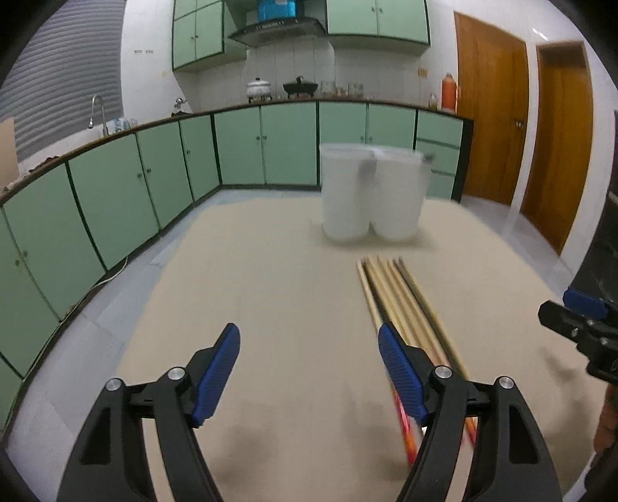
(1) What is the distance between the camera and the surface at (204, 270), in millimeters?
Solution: 283
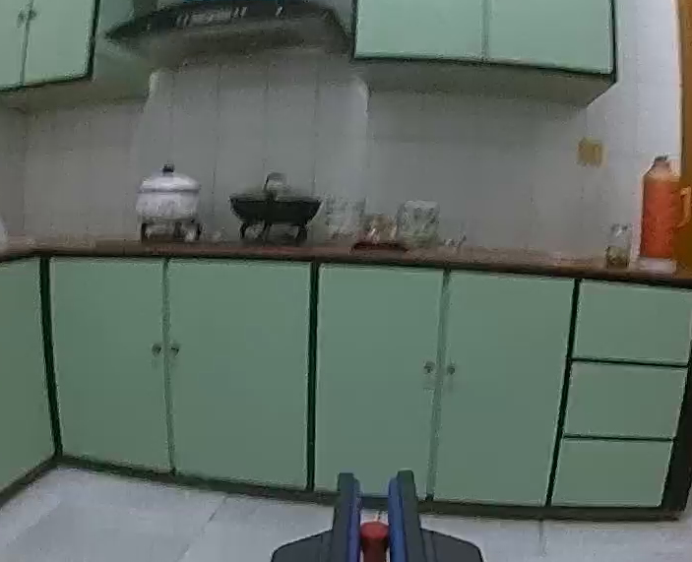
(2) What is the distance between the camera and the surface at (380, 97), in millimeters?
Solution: 2130
